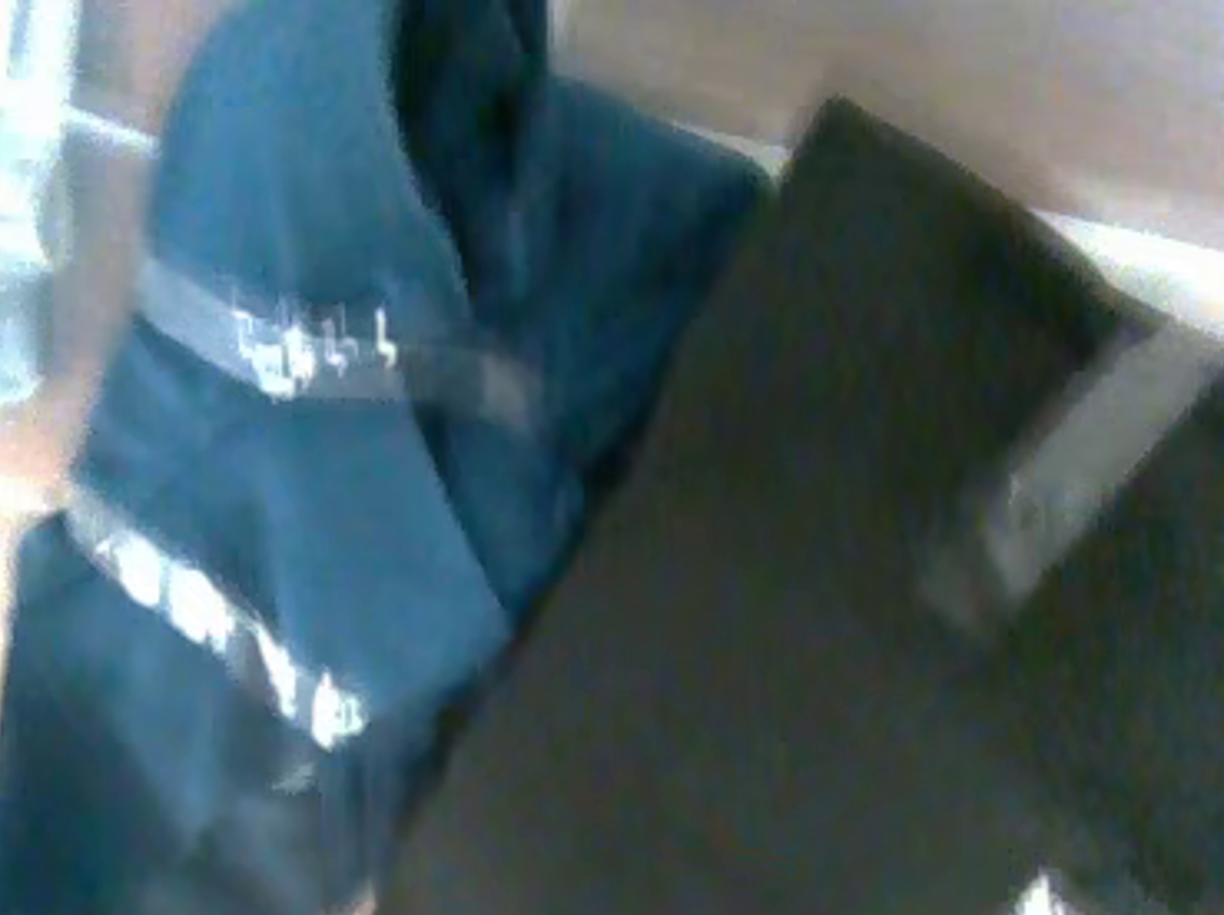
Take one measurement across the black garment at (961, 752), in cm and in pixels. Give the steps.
True size ≈ 11.0 cm
Opposite edges: (587, 542), (1223, 900)
Apparent size = √((1223 − 587)² + (900 − 542)²) = 730 px
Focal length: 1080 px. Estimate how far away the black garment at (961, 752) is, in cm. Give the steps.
Distance = focal length × true size / apparent size = 1080 × 11.0 / 730 = 16.3 cm
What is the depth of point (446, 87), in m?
0.169
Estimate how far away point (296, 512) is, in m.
0.208
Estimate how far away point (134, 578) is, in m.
0.238
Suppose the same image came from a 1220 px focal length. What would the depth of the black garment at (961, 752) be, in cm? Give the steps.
Distance = focal length × true size / apparent size = 1220 × 11.0 / 730 = 18.4 cm
